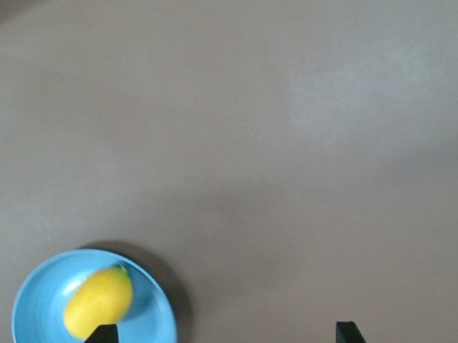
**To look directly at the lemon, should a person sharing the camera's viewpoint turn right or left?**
left

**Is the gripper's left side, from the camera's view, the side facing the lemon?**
yes

